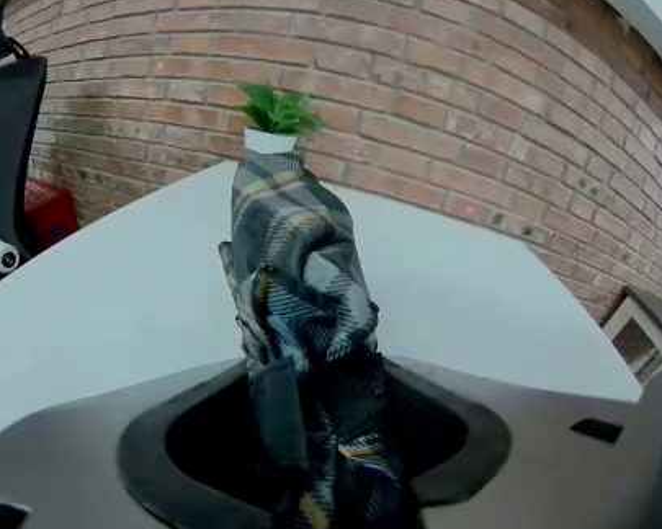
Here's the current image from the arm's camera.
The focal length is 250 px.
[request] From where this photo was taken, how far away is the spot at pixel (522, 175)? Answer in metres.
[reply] Looks like 0.519 metres.
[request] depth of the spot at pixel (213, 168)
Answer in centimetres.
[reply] 48.1 centimetres or so.
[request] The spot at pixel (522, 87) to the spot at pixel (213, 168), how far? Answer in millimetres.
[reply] I'd say 734 millimetres.
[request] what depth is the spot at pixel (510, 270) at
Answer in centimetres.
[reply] The depth is 45.0 centimetres.
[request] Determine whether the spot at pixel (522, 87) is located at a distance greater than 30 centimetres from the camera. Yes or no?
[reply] yes
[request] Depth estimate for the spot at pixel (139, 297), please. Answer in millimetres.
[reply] About 193 millimetres from the camera.
